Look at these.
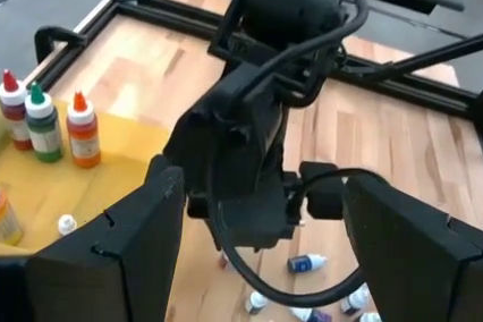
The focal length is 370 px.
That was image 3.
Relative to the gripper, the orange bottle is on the left.
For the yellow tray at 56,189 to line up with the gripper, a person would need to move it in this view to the right.
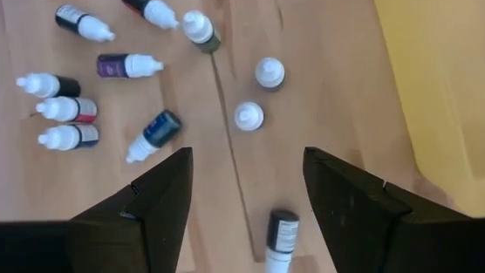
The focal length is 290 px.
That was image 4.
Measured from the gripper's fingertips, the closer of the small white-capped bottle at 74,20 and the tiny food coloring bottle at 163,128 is the tiny food coloring bottle.
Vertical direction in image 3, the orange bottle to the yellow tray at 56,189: down.
